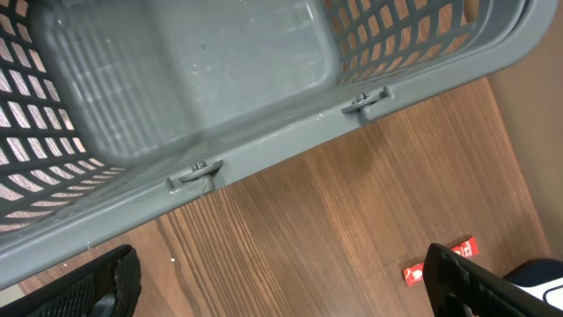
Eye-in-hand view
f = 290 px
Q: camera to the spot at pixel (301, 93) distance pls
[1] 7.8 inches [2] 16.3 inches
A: 2
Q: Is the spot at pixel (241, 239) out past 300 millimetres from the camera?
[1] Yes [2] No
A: 1
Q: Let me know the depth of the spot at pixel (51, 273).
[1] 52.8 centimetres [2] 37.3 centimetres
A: 2
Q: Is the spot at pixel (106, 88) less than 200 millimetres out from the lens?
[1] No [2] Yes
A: 1
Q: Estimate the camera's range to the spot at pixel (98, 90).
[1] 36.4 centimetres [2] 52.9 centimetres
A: 1
